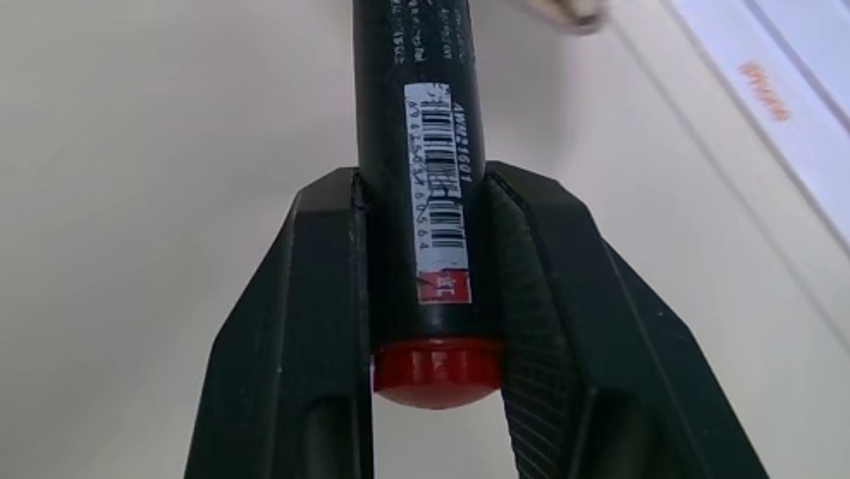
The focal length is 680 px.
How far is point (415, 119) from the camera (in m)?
0.089
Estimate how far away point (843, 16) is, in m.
0.275
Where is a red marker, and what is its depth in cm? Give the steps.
Position in the image: (412, 64)
Opposite edges: (354, 76), (473, 68)
Apparent span = √((473 - 354)² + (76 - 68)²) = 119 px
Real span ≈ 1.7 cm
Depth = focal length · real span / apparent span = 680 · 1.7 / 119 = 9.7 cm
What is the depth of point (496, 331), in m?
0.077
